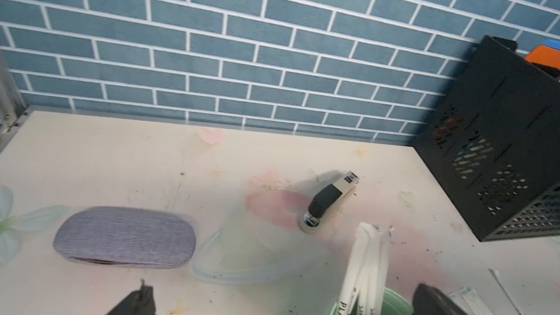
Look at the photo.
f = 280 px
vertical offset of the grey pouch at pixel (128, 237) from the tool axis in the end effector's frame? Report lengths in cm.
17.2 down
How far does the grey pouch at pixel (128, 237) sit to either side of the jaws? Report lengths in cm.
19.1 to the left
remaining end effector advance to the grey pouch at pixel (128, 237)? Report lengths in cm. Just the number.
19.1
